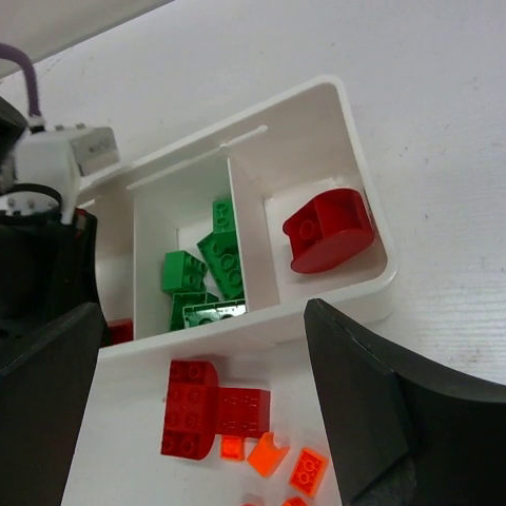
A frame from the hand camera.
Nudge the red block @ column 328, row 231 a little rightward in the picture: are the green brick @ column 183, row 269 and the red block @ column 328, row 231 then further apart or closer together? further apart
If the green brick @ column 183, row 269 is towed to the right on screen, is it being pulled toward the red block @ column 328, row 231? yes
